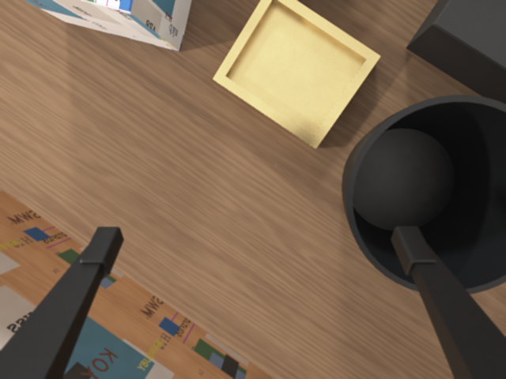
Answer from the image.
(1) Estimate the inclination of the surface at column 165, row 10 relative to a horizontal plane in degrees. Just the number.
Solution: 90
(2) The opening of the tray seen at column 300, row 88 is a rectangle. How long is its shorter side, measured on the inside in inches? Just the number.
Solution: 2.2
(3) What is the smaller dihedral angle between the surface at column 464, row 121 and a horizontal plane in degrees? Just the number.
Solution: 84
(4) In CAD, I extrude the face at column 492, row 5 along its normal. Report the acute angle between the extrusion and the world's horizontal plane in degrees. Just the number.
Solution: 90
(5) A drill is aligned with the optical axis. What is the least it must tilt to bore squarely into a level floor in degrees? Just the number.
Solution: 10
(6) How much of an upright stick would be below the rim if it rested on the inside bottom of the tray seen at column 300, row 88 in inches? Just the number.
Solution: 0.3
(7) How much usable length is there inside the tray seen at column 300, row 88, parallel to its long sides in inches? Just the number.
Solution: 2.7
